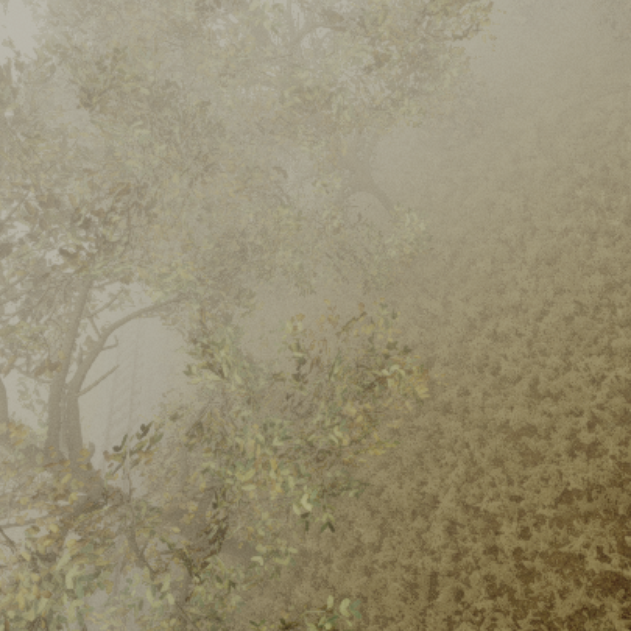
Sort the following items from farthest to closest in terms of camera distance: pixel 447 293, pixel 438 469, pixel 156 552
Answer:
pixel 447 293 → pixel 438 469 → pixel 156 552

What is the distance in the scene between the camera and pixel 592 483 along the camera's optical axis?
10410 millimetres

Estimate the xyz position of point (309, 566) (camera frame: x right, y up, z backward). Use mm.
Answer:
(-157, -6741, -13175)

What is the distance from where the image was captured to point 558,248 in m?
14.5

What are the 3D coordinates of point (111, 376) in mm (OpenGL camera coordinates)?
(-11492, -3458, -28095)

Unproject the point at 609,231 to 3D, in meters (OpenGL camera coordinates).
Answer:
(8.20, 2.32, -13.90)

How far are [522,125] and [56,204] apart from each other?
1656 cm

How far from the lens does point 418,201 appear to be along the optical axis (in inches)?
795

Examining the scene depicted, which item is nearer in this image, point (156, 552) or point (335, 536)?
point (156, 552)

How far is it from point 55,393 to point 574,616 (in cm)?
1108

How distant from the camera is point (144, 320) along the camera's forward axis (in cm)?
3023

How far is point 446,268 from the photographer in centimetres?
1733

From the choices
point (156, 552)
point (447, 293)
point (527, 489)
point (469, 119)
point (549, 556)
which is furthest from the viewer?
point (469, 119)

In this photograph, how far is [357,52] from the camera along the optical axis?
11933 mm

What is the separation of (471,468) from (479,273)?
247 inches

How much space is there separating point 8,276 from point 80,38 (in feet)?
36.0

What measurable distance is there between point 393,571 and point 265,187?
34.3 feet

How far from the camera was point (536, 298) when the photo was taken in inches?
544

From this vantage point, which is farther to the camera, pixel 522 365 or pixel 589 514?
pixel 522 365

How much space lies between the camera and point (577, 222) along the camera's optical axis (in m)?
14.5

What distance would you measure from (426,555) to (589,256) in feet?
30.4

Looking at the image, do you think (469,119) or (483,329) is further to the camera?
(469,119)

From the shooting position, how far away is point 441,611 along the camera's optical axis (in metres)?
10.7
